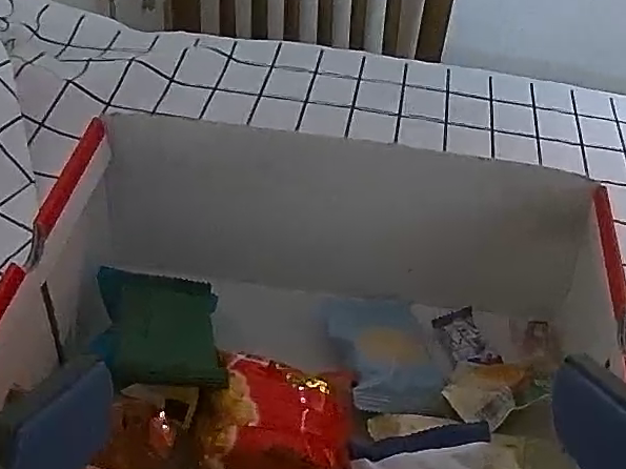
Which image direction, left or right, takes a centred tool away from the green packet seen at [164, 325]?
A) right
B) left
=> A
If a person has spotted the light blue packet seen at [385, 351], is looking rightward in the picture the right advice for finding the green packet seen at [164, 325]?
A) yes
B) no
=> B
